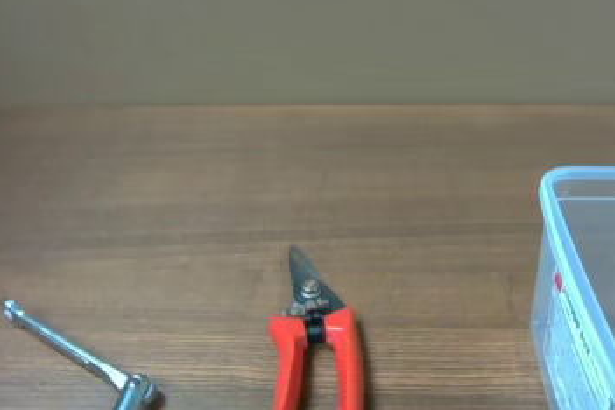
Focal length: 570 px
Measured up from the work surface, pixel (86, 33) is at 8 cm.
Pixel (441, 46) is 6 cm above the work surface.
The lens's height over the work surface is 25 cm.
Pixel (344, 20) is 9 cm above the work surface.
